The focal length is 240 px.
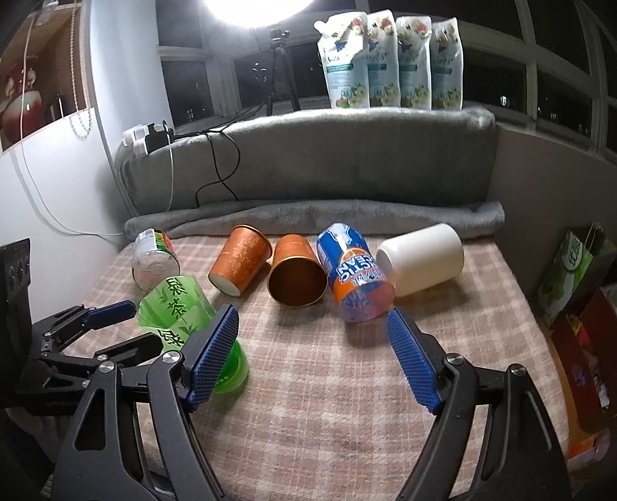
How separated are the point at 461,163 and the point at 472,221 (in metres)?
0.100

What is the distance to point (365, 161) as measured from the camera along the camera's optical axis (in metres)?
0.370

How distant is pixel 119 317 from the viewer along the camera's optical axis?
176mm

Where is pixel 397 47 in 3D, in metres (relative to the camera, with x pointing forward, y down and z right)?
(0.327, -0.398, 0.175)

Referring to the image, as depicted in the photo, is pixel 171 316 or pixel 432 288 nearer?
pixel 171 316

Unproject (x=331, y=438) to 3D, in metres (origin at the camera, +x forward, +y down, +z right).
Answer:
(0.162, 0.163, 0.019)

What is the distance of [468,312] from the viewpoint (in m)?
0.240

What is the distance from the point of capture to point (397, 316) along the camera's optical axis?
0.106 m

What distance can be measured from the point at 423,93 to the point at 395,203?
242 mm

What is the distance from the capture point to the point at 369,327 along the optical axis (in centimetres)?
25.8

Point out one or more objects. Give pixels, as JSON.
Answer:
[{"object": "green bag", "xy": [573, 269]}]

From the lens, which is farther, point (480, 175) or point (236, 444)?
point (480, 175)

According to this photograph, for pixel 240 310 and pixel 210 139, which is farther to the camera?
pixel 210 139

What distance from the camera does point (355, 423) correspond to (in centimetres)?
17.1

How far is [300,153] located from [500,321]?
0.385 meters

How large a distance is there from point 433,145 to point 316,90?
34.99 inches

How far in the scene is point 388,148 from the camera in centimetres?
34.8

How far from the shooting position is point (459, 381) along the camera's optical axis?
61mm
